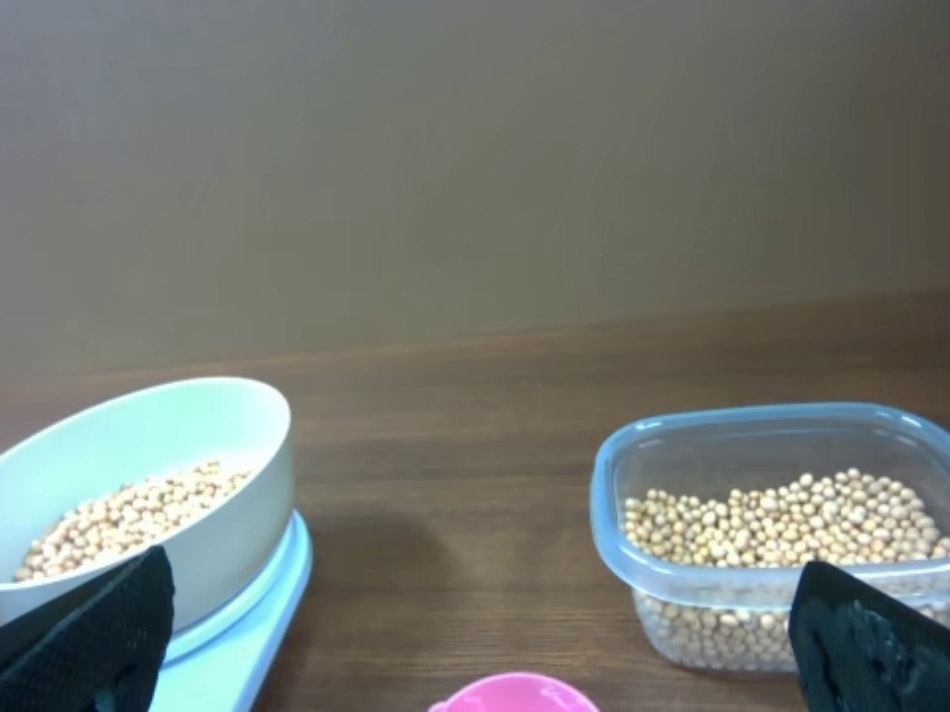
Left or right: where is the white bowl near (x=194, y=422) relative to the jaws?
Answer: left
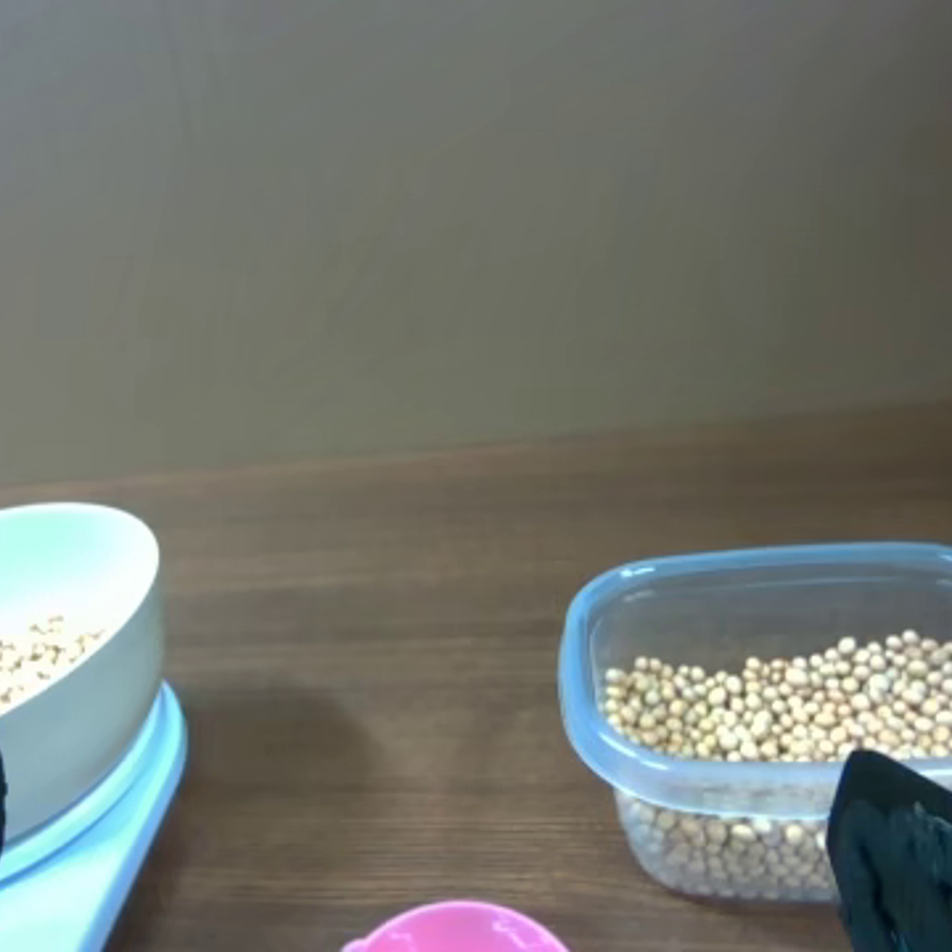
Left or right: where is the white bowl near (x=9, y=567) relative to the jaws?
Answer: left
